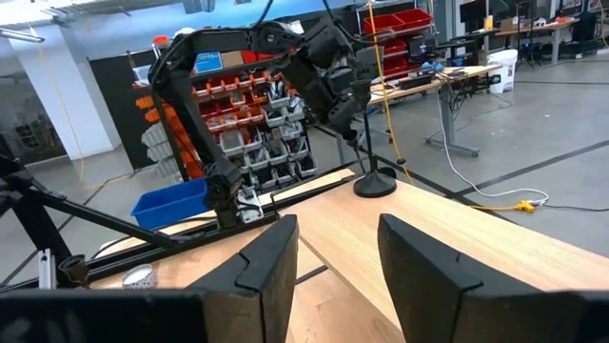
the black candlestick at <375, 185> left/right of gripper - right
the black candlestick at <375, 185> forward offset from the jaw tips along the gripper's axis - 0.35m
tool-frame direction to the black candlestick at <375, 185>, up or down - down
